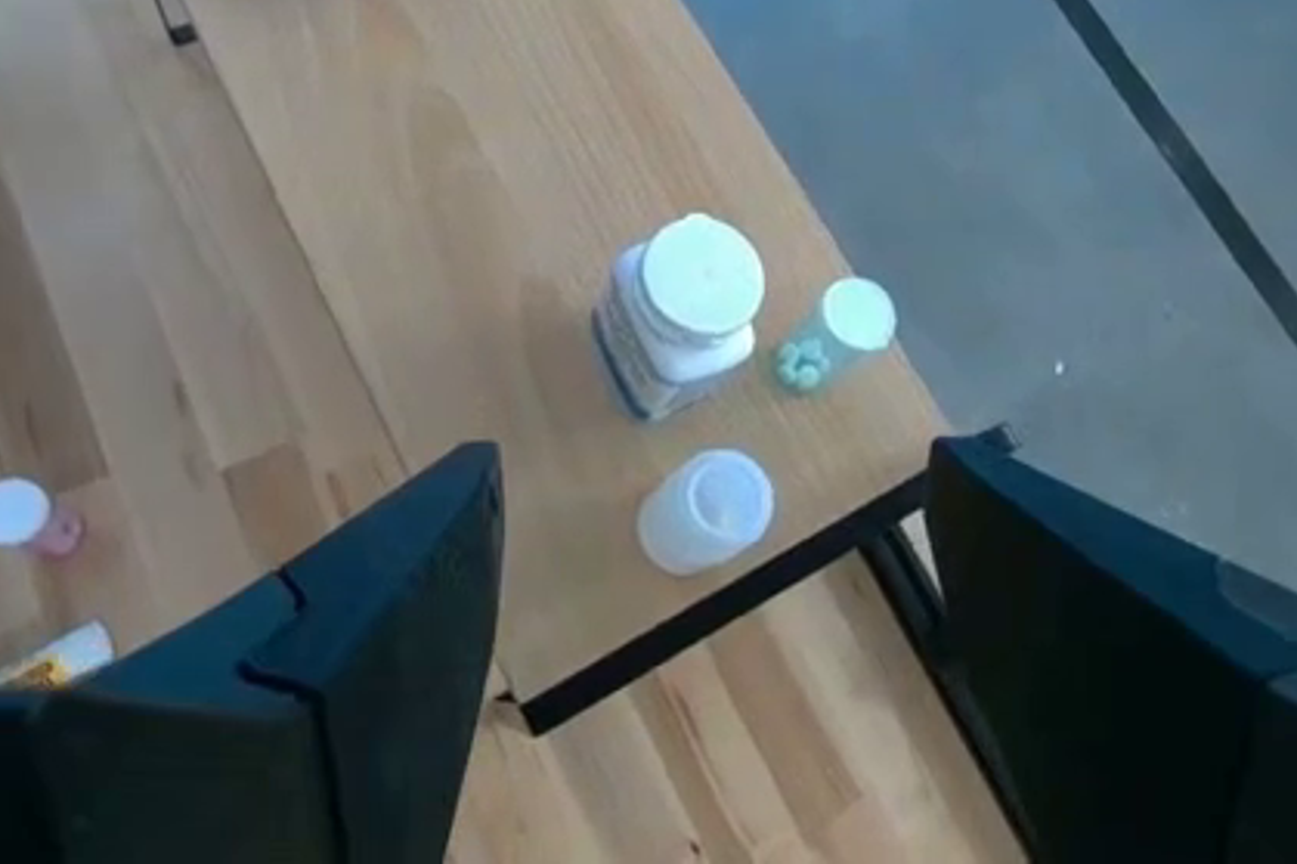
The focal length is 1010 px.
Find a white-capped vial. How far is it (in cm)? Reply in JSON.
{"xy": [710, 512], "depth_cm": 30.7}
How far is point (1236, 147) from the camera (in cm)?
186.3
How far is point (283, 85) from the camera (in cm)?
39.9
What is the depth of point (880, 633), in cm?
52.0
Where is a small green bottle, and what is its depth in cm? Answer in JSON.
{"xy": [840, 332], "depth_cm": 34.1}
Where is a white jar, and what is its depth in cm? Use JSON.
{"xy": [688, 314], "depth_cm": 30.5}
